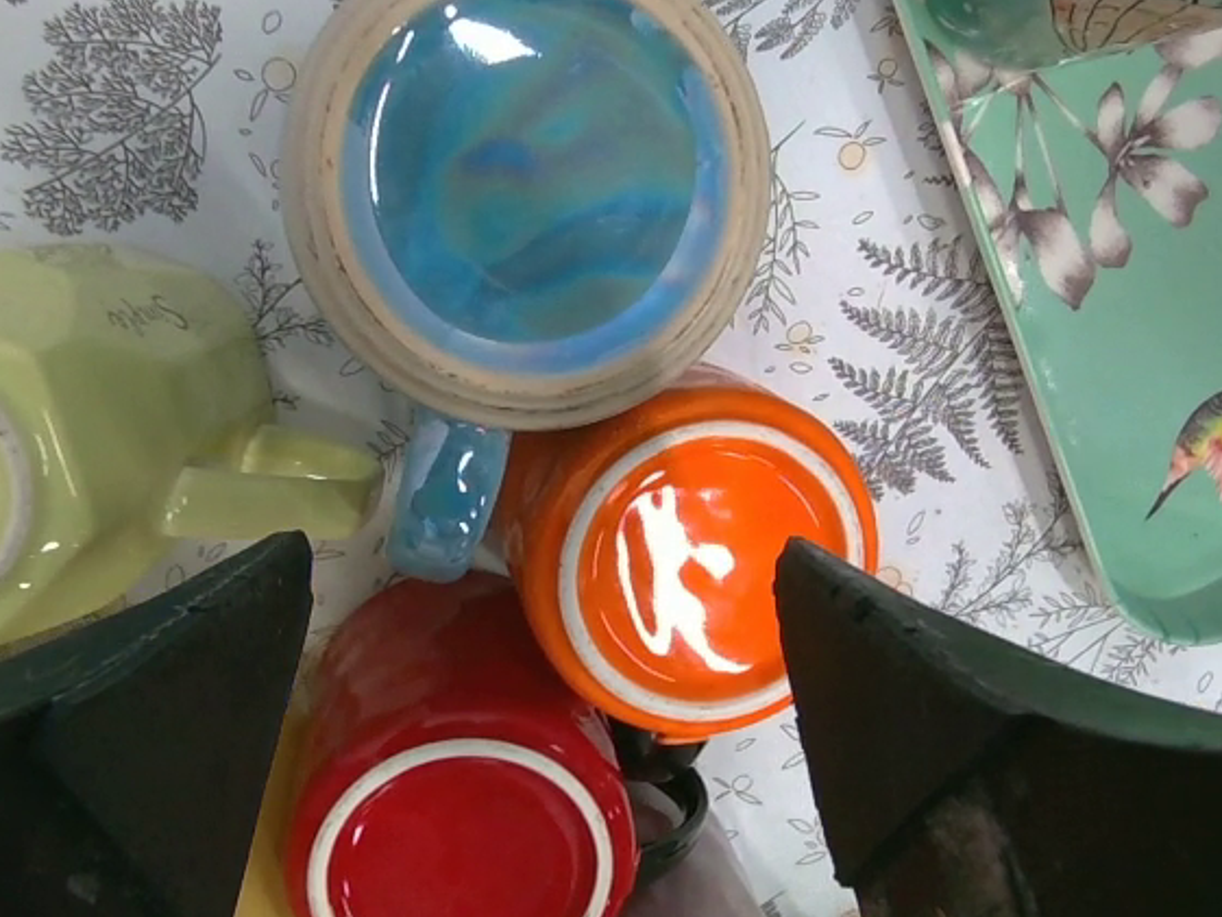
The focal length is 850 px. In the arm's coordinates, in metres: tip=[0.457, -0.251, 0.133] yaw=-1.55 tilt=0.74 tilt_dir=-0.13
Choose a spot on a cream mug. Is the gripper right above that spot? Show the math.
Cream mug: at (62, 404)
Where the gripper would land: (514, 505)
Gap right in the image ≈ -0.081 m
Gap up in the image ≈ 0.025 m
Image right, in the arm's axes = (cos(yaw), sin(yaw)) = (cos(-1.55), sin(-1.55)) = (0.021, -1.000)
Image up, in the arm's axes = (-sin(yaw), cos(yaw)) = (1.000, 0.021)
Move = gap right × image right + gap up × image up = -0.081 × (0.021, -1.000) + 0.025 × (1.000, 0.021) = (0.023, 0.082) m
New position = tip + move = (0.457, -0.251) + (0.023, 0.082) = (0.480, -0.169) m
Distance to move = √(0.023² + 0.082²) = 0.085 m
Lined up (within 0.02 m)? 0.085 ≥ 0.02, so no
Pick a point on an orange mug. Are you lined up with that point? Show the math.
Orange mug: at (643, 523)
Where the gripper would land: (514, 505)
Gap right in the image ≈ 0.027 m
Gap up in the image ≈ -0.003 m
Image right, in the arm's axes = (cos(yaw), sin(yaw)) = (cos(-1.55), sin(-1.55)) = (0.021, -1.000)
Image up, in the arm's axes = (-sin(yaw), cos(yaw)) = (1.000, 0.021)
Move = gap right × image right + gap up × image up = 0.027 × (0.021, -1.000) + (-0.003) × (1.000, 0.021) = (-0.002, -0.027) m
New position = tip + move = (0.457, -0.251) + (-0.002, -0.027) = (0.455, -0.278) m
Distance to move = √((-0.002)² + (-0.027)²) = 0.027 m
Lined up (within 0.02 m)? 0.027 ≥ 0.02, so no
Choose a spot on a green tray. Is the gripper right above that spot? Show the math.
Green tray: at (1094, 164)
Where the gripper would land: (514, 505)
Gap right in the image ≈ 0.189 m
Gap up in the image ≈ 0.093 m
Image right, in the arm's axes = (cos(yaw), sin(yaw)) = (cos(-1.55), sin(-1.55)) = (0.021, -1.000)
Image up, in the arm's axes = (-sin(yaw), cos(yaw)) = (1.000, 0.021)
Move = gap right × image right + gap up × image up = 0.189 × (0.021, -1.000) + 0.093 × (1.000, 0.021) = (0.097, -0.187) m
New position = tip + move = (0.457, -0.251) + (0.097, -0.187) = (0.554, -0.438) m
Distance to move = √(0.097² + (-0.187)²) = 0.211 m
Lined up (within 0.02 m)? 0.211 ≥ 0.02, so no
